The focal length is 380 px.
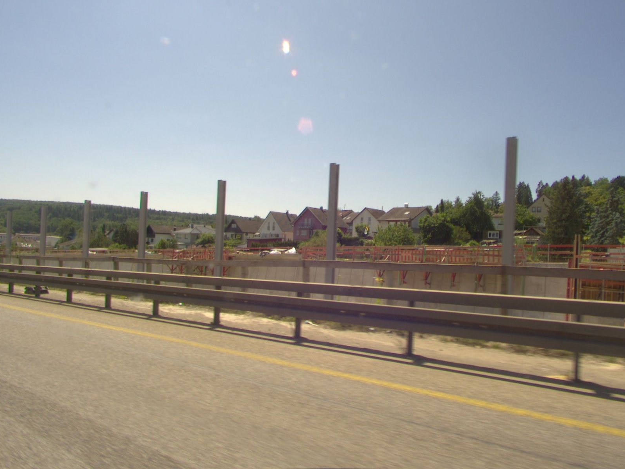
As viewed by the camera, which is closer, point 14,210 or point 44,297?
point 44,297

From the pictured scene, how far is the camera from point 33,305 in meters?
9.92

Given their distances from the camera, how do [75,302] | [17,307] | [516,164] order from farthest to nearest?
[75,302] > [17,307] > [516,164]

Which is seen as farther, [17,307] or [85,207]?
[85,207]

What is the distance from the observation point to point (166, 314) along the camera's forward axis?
865 cm

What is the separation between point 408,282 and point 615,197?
35.0 metres

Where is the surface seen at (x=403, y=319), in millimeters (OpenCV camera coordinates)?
(7466, 6640, 30742)

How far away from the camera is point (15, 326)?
743cm

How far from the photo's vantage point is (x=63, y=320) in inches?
315

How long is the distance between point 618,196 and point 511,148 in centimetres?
5054

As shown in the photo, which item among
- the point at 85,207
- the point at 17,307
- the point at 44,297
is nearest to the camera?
the point at 17,307

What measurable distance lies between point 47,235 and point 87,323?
19.3 m

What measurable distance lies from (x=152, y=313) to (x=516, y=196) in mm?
8892

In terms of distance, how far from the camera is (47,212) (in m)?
23.4

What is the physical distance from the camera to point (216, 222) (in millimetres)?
14507

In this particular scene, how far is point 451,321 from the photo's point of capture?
28.8 m

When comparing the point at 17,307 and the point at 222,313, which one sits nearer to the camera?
the point at 222,313

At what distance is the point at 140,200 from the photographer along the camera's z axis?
56.7ft

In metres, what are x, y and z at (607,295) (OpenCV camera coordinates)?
(19.20, 3.80, 24.04)

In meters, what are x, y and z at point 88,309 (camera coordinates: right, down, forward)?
(-5.35, 1.73, 9.42)

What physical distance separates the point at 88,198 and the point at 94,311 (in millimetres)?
13318

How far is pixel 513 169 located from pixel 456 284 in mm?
22042

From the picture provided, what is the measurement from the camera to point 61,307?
966 cm
